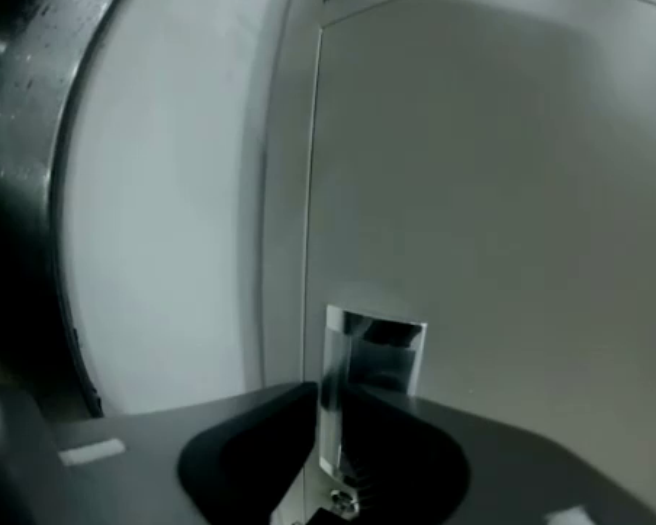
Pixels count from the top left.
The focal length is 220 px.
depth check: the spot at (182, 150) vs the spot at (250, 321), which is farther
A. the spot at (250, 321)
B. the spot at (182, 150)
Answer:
A. the spot at (250, 321)
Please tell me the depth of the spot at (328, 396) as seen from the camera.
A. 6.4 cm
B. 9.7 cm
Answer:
B. 9.7 cm
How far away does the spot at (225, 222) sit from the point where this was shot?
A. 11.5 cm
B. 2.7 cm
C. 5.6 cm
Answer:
A. 11.5 cm
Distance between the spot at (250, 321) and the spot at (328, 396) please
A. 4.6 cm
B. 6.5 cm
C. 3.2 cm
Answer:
B. 6.5 cm
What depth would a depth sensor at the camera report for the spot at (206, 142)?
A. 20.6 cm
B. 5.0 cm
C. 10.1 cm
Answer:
C. 10.1 cm
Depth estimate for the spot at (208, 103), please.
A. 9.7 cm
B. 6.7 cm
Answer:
A. 9.7 cm
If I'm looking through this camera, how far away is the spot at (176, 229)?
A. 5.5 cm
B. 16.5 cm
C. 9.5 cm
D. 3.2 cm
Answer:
C. 9.5 cm
